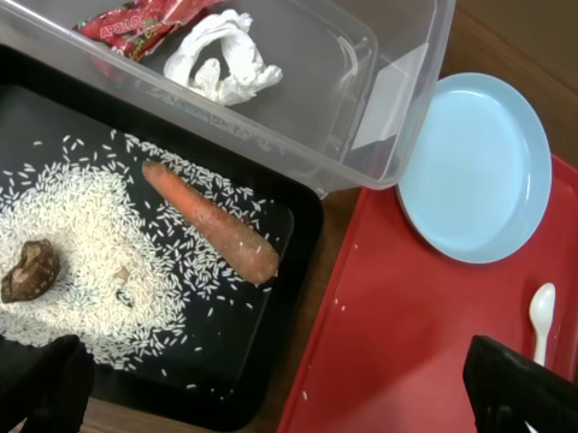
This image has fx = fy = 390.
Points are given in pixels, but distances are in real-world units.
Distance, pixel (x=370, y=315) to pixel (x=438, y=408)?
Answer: It's about 11.6 cm.
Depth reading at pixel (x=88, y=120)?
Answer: The camera is 29.2 cm from pixel (x=88, y=120).
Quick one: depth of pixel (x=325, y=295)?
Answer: 34.2 cm, roughly.
